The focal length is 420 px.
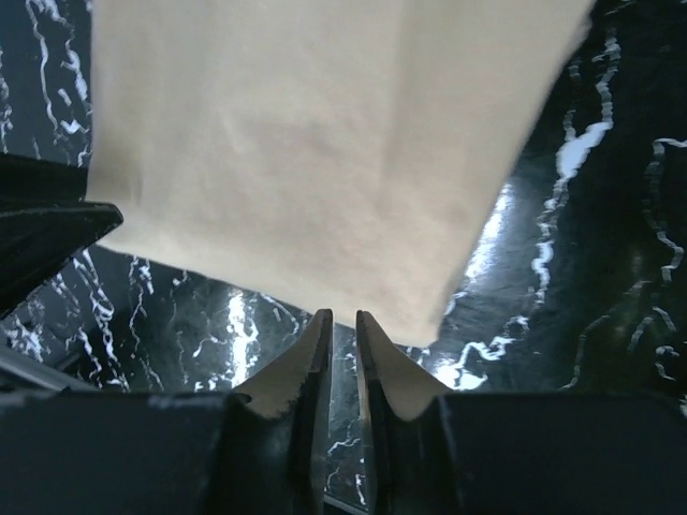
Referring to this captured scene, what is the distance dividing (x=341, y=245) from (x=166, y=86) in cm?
12.4

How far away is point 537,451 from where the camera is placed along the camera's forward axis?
31 millimetres

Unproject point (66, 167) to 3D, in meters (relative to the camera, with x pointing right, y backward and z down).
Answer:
(-0.150, -0.221, -0.050)

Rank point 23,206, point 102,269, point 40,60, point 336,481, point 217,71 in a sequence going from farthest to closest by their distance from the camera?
1. point 336,481
2. point 102,269
3. point 40,60
4. point 217,71
5. point 23,206

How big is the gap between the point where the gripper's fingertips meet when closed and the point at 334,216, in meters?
0.08

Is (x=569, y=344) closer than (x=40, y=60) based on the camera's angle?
Yes

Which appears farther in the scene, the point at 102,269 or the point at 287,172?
the point at 102,269

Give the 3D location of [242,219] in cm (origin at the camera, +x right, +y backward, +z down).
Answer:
(-6.0, -24.0, -2.4)

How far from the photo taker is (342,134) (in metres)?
0.20

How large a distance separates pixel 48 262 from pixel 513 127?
9.04 inches

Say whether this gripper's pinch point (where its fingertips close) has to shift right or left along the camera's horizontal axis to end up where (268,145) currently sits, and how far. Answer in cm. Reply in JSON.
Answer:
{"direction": "left", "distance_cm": 3.8}

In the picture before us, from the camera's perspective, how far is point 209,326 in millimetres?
347

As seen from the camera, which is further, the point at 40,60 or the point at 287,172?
the point at 40,60

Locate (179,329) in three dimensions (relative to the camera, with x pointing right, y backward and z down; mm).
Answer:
(-146, -364, 59)

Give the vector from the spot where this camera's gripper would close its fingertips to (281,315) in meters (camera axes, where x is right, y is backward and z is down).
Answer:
(-0.047, -0.160, 0.020)

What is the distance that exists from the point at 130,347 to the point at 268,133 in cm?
30.0

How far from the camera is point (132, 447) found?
0.03 metres

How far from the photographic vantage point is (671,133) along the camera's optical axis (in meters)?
0.17

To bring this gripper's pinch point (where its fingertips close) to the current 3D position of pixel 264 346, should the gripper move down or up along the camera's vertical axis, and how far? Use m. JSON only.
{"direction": "down", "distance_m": 0.047}

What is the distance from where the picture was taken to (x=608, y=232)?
20.2cm

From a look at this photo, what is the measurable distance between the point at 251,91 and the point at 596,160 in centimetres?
16.3

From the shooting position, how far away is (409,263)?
22.0 centimetres

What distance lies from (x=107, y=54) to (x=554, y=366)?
0.30m

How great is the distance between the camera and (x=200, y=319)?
346mm

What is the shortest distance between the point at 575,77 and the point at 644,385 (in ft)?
0.56

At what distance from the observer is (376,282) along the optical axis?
0.754 feet

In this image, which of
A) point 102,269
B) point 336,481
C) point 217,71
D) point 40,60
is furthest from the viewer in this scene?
point 336,481
